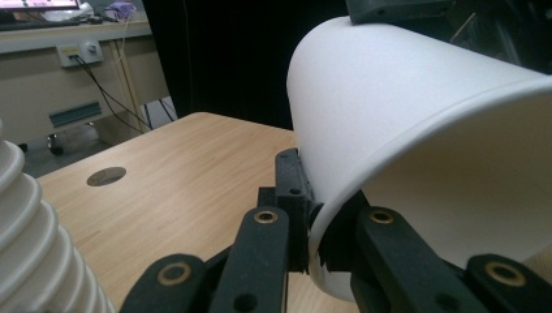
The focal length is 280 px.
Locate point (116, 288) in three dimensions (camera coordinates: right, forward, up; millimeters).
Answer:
(-132, 232, -109)

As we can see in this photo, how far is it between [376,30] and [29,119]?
151.0 centimetres

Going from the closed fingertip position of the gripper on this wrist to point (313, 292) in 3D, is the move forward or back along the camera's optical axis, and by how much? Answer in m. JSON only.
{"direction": "forward", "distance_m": 0.108}

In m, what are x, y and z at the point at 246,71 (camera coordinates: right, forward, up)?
(-0.132, 1.261, 0.382)

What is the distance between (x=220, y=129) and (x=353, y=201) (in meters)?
0.453

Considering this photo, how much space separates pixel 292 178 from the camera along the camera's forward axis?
3.55 inches

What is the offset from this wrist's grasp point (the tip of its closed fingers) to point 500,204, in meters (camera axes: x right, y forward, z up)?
(0.089, 0.010, -0.013)

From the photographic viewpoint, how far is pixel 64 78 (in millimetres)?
1219

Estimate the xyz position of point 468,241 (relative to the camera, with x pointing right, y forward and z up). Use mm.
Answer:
(92, 134, -41)

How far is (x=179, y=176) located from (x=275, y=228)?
1.104 feet

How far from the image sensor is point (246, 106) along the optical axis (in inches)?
53.77

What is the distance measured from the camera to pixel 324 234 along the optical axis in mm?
80

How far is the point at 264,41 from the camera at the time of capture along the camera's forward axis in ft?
3.741

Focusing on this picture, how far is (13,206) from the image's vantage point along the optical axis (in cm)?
9.5

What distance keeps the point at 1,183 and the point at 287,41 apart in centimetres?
109.9

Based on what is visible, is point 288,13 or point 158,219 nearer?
point 158,219

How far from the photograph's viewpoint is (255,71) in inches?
48.61

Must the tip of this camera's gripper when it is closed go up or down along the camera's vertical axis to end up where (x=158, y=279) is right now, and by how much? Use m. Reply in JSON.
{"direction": "down", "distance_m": 0.017}

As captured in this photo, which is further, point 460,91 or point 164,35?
point 164,35

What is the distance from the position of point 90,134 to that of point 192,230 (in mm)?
2079

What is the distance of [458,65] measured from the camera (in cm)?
6.9

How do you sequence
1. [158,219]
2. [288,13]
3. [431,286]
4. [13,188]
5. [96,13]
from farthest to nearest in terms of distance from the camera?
[96,13] → [288,13] → [158,219] → [13,188] → [431,286]

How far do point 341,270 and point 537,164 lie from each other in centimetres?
8.4

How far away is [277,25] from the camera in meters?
1.077

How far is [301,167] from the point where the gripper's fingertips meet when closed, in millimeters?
13

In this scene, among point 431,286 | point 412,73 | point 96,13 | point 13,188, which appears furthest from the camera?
point 96,13

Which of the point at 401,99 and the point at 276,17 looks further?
the point at 276,17
